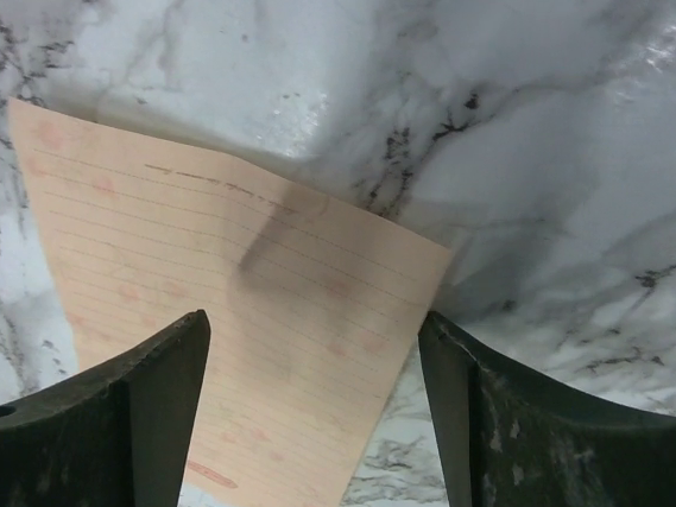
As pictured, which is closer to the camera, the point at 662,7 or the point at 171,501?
the point at 662,7

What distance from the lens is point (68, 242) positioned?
18.3 cm

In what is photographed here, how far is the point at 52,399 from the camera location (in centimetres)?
7.9

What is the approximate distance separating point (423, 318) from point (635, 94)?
0.272 feet

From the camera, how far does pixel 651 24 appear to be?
9.5 centimetres

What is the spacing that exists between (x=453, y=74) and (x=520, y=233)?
46 millimetres

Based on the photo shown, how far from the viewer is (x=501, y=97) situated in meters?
0.110

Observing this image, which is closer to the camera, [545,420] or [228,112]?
[545,420]

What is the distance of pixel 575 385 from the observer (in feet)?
0.485

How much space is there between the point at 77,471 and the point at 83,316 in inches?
6.04

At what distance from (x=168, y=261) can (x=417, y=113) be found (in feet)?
0.350

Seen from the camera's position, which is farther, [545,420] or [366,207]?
[366,207]

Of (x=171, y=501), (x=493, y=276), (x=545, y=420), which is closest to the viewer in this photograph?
(x=545, y=420)

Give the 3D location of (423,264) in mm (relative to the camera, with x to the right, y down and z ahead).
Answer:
(26, 3, 141)

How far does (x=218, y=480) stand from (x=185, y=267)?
14.4cm

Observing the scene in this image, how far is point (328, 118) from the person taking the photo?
12.6 centimetres

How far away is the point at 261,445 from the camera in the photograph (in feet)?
0.719

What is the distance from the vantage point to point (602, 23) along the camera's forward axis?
0.098 meters

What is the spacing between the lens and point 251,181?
0.469 ft

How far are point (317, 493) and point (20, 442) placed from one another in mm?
195

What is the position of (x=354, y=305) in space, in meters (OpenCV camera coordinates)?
(0.006, 0.018, 0.157)

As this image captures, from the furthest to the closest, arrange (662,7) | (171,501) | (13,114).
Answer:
(13,114), (171,501), (662,7)

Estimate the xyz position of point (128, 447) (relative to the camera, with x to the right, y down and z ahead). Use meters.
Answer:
(-0.041, 0.038, 0.090)
